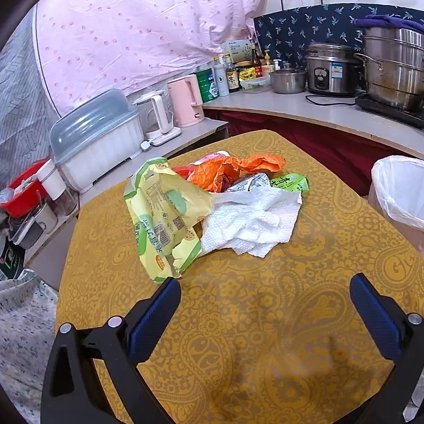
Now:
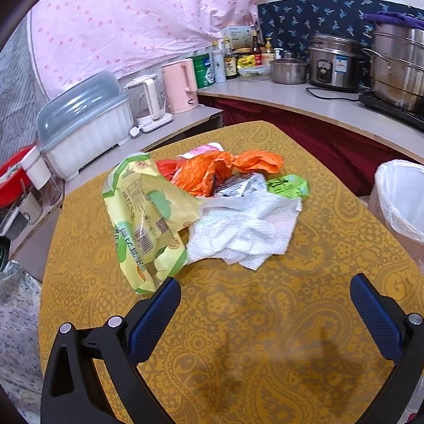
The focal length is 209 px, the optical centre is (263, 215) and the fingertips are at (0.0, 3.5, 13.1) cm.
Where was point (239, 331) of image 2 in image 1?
[249, 312]
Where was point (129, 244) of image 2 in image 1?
[150, 234]
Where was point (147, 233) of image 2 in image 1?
[165, 228]
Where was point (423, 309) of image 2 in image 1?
out of view
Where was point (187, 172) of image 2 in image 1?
[199, 175]
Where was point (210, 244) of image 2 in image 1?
[221, 234]
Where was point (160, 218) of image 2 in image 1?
[176, 216]
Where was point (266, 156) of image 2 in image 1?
[268, 157]
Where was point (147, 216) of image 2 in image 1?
[165, 214]
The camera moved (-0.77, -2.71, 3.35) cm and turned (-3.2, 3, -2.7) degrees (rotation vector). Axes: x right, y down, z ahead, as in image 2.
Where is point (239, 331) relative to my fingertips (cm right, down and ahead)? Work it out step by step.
Same point in image 1: (249, 312)
Lens distortion: too large to triangulate
Estimated depth: about 21.5 cm
Right of the camera: about -2.8 cm
Down from the camera: about 13.5 cm
Offset = (right, down, depth) - fingertips = (-2.8, 13.5, 21.5) - (0.0, 3.5, 13.1) = (-2.8, 10.0, 8.4) cm
Between the fingers? no
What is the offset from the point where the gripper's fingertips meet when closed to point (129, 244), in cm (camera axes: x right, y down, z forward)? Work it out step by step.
Same point in image 1: (150, 234)
Lens distortion: too large to triangulate
Estimated depth: about 18.9 cm
Right of the camera: about -14.5 cm
Down from the camera: about 3.1 cm
Offset = (right, down, depth) - fingertips = (-14.5, 3.1, 18.9) - (0.0, 3.5, 13.1) = (-14.5, -0.4, 5.8) cm
Between the fingers? no
